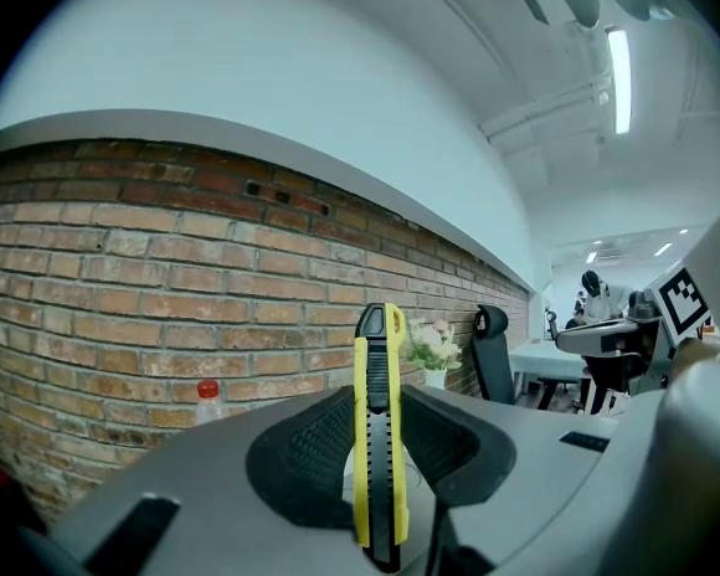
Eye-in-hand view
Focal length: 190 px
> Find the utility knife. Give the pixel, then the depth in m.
(379, 452), 0.084 metres
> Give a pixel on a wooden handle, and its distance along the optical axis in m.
I can't find the wooden handle in this picture.
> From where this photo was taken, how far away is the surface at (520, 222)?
1.507 metres
